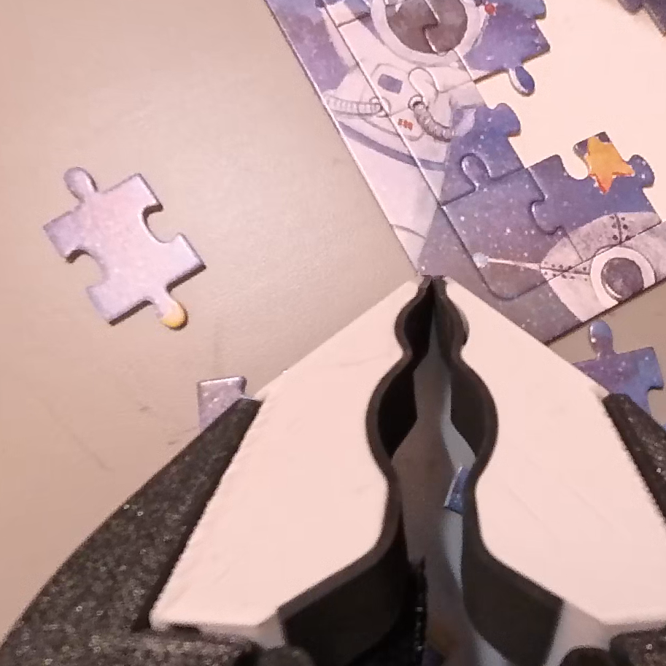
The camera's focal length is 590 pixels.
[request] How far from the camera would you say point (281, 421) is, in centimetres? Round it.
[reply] about 9 centimetres
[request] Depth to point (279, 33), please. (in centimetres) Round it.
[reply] about 18 centimetres
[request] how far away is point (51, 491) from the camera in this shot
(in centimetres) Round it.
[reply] about 15 centimetres
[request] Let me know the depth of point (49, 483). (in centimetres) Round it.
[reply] about 15 centimetres
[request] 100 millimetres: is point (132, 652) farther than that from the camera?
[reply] no
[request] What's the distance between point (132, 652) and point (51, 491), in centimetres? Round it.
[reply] about 10 centimetres
